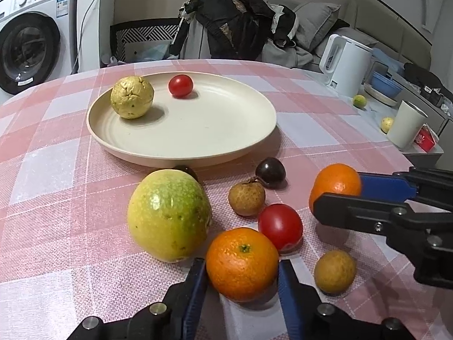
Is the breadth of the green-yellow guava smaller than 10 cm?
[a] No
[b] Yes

[b] Yes

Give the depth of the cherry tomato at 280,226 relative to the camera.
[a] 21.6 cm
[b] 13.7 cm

[b] 13.7 cm

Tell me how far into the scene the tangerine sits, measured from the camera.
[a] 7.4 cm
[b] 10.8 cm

[b] 10.8 cm

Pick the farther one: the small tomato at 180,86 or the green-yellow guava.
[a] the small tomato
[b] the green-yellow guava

[a] the small tomato

